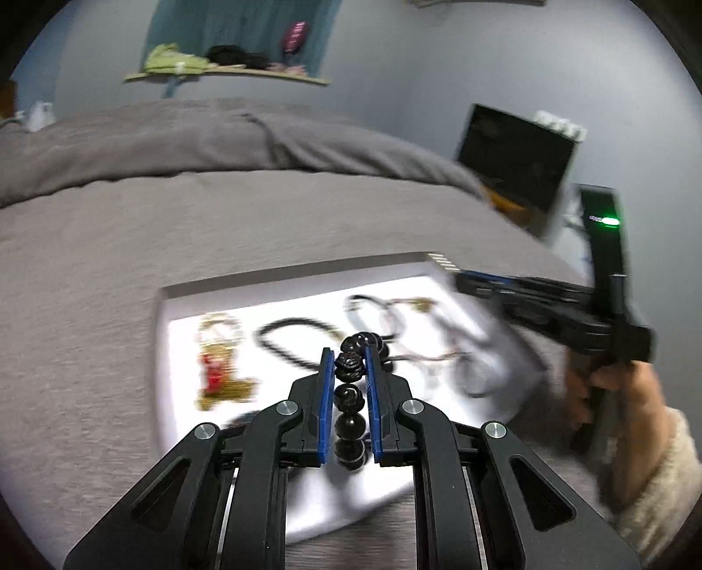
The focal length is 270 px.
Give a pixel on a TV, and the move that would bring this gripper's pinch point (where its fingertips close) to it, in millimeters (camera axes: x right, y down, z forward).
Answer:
[513, 162], offset (901, -742, 1043)

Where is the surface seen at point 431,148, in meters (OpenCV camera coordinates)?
(0.647, -1.127, 1.883)

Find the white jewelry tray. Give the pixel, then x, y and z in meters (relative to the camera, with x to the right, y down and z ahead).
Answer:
(306, 276), at (-0.039, -0.013, 0.242)

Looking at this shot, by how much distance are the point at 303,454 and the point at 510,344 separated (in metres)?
0.24

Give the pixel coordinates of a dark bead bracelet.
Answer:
[349,397]

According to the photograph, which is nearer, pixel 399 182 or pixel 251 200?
pixel 251 200

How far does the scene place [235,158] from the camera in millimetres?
498

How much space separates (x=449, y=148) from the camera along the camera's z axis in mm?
1739

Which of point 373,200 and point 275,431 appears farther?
point 373,200

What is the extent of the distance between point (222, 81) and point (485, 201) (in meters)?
1.92

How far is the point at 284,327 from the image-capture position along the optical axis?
0.22 metres

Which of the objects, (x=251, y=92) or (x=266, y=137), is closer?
(x=266, y=137)

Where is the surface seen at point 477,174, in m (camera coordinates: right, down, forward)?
(0.770, -0.701, 1.402)

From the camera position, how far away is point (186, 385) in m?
0.16

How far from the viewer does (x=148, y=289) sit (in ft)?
0.70

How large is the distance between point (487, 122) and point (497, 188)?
0.42m

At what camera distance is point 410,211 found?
20.25 inches

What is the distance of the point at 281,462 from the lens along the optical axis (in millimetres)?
63

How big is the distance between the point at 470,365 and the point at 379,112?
2538 mm

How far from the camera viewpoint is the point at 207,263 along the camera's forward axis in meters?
0.26
